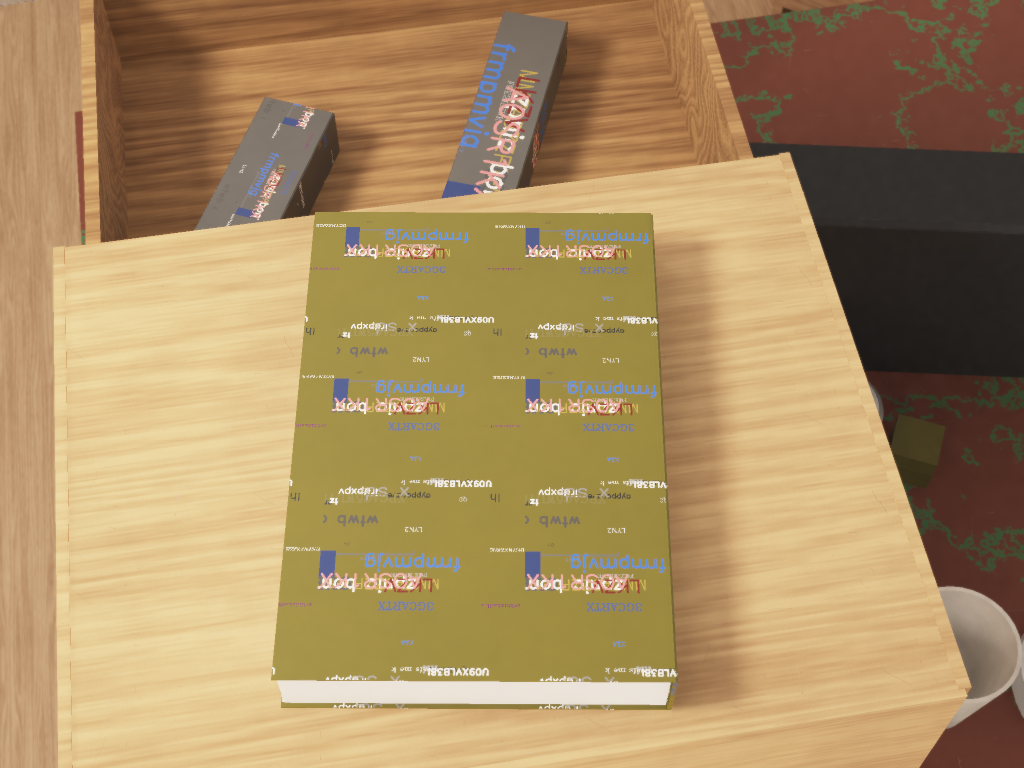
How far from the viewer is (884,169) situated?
141.9cm

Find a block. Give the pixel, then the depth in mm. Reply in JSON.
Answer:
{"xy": [916, 449], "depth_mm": 1231}

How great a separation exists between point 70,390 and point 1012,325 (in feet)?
2.534

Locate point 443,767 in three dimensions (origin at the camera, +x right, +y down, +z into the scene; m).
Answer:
(-0.029, 0.163, 0.661)

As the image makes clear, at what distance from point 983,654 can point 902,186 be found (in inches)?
18.33

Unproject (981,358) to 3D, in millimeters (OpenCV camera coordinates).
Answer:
(388, -21, 1283)

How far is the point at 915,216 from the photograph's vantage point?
1390 millimetres

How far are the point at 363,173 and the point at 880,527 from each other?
0.419m

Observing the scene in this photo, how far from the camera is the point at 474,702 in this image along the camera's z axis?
67.4 centimetres

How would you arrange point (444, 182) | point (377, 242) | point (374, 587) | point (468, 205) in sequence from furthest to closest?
point (444, 182) > point (468, 205) > point (377, 242) > point (374, 587)

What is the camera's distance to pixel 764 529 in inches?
28.38

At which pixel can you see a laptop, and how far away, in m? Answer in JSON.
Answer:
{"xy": [921, 267], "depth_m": 1.158}

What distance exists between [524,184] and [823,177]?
1.778 feet

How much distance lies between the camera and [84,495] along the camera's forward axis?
731 mm

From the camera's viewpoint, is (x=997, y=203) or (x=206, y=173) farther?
(x=997, y=203)

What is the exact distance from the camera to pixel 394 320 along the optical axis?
744mm

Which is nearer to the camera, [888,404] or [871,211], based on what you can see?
[888,404]

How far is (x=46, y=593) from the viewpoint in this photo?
2172mm

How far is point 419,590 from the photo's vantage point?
66.9 cm
